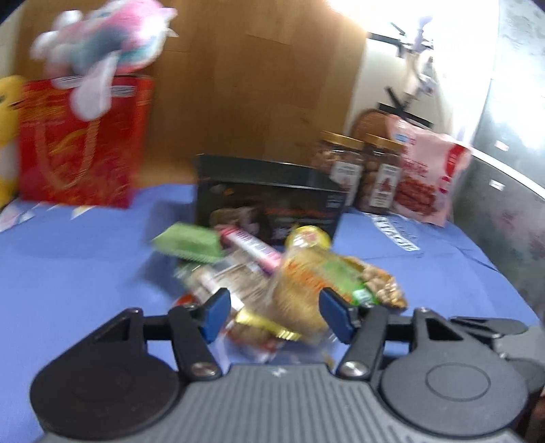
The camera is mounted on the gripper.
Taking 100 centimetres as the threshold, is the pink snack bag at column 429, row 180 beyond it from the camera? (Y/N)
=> N
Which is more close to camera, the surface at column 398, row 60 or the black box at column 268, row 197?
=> The black box at column 268, row 197
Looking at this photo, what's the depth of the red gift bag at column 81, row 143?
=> 25.4 centimetres
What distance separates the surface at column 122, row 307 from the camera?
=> 19.0 centimetres
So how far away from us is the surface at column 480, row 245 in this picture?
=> 57.6 centimetres
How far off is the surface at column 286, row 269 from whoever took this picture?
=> 21.3 centimetres
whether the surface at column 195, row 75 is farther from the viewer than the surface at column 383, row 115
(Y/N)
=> N
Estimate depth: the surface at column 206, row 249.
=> 23.0 centimetres
